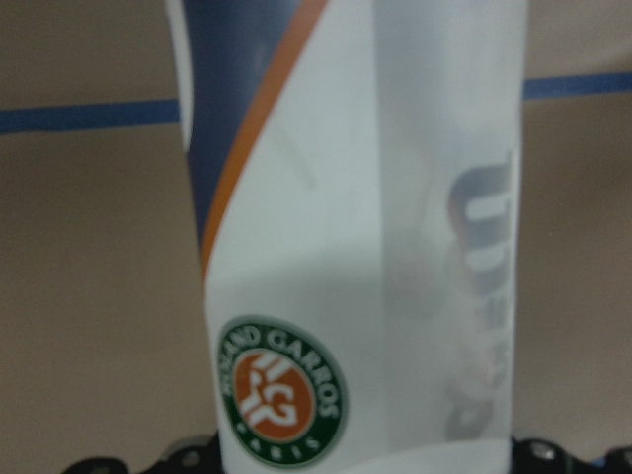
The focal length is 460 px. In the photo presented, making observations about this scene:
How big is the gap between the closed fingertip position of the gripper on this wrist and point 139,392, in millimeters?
111

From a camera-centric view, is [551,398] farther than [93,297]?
Yes

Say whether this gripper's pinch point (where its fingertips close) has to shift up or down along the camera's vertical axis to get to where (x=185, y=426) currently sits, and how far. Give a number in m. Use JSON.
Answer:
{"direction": "down", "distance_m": 0.034}

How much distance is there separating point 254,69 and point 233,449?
0.237 ft

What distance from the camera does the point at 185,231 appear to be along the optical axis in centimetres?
20.9

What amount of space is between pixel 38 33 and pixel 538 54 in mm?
239

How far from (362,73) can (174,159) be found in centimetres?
15.4

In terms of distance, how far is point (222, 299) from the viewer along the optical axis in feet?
0.27

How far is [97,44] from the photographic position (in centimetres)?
18.8

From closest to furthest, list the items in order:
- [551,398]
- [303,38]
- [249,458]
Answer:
[303,38] < [249,458] < [551,398]

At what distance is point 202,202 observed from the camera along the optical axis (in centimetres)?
8.1

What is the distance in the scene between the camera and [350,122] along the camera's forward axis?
0.224 feet

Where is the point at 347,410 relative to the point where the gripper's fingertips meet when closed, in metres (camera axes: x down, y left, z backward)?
(-0.028, 0.007, 0.082)

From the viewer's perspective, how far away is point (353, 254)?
0.07 m

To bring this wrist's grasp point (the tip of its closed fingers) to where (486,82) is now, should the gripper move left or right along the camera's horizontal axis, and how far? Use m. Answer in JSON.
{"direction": "right", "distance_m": 0.027}

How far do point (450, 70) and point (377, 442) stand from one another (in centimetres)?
6.4

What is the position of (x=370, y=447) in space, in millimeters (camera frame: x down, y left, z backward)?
(37, -9, -81)

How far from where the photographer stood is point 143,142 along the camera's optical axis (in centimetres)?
19.9

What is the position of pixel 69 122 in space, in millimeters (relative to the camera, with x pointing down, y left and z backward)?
(-48, 103, -190)

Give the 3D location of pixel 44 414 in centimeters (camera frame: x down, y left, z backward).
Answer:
(7.9, 12.2, -20.5)

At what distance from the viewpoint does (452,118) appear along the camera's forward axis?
7.4 cm

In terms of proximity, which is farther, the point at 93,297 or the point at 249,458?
the point at 93,297

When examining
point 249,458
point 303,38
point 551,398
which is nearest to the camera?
point 303,38

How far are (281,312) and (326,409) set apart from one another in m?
0.02

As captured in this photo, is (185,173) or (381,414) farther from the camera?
(185,173)

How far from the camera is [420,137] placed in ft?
0.23
